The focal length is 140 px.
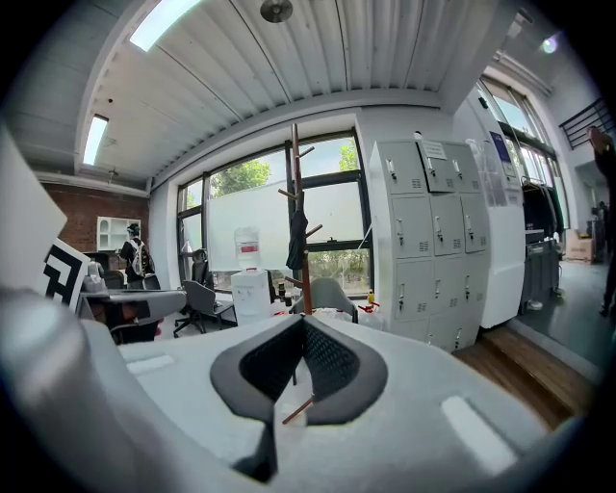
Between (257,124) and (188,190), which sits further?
(188,190)

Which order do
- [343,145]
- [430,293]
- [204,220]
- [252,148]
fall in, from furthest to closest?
[204,220]
[252,148]
[343,145]
[430,293]

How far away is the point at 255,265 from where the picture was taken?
1430 mm

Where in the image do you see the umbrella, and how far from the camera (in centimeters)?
[297,241], 54.8 centimeters

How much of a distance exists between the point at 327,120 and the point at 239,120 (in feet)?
3.989

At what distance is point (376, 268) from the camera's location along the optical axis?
1433 mm

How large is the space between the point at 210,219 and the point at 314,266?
1954 mm

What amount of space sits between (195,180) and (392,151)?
3.200 m

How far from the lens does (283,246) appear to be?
1.895 m

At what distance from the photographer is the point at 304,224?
1.864 feet

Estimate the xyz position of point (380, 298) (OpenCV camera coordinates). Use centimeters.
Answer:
(67.7, 50.4, 121.0)

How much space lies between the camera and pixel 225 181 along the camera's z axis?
2.151m

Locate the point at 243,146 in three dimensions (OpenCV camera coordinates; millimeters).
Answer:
(-904, -1398, 1765)

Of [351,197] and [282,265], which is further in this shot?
[282,265]

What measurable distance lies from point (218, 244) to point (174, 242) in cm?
123.7

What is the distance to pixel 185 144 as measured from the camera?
5.574 feet

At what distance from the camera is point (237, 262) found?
1405 millimetres

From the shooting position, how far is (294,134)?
62.3cm
